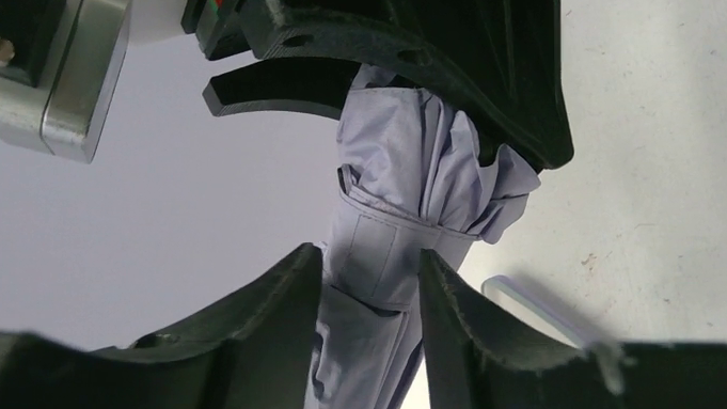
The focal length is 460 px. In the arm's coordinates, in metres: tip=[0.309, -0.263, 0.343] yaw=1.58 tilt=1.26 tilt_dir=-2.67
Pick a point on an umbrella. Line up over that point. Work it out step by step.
Umbrella: at (425, 199)
Spot straight below the gripper: (368, 256)
Offset right in the picture ≈ 0.014 m
Offset up in the picture ≈ 0.018 m
Picture right, in the arm's axes = (cos(yaw), sin(yaw)) = (cos(1.58), sin(1.58)) = (-0.009, 1.000)
Picture up, in the arm's axes = (-sin(yaw), cos(yaw)) = (-1.000, -0.009)
Move = offset right * picture right + offset up * picture up = 0.014 * (-0.009, 1.000) + 0.018 * (-1.000, -0.009) = (-0.018, 0.014) m
Target = tip + move = (0.309, -0.263) + (-0.018, 0.014) = (0.291, -0.249) m
Length of the move = sqrt((-0.018)^2 + 0.014^2) = 0.023 m
Lined up before the move (within 0.02 m)? 0.023 >= 0.02, so no
